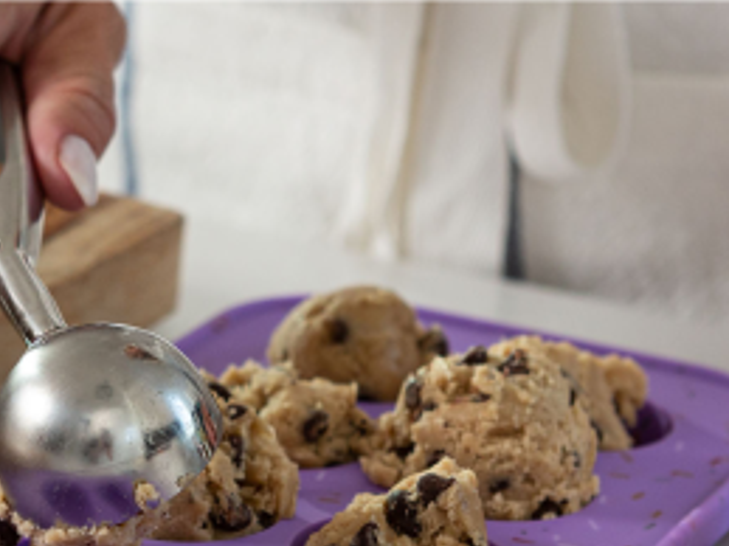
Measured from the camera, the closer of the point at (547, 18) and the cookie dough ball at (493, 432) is the cookie dough ball at (493, 432).
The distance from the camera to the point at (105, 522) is 593 mm.
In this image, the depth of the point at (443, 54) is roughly 913 mm.
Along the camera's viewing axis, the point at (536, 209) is 990 mm out.
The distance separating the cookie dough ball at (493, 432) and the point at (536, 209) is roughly 355 mm.
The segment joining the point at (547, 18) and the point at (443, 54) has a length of 49 mm.
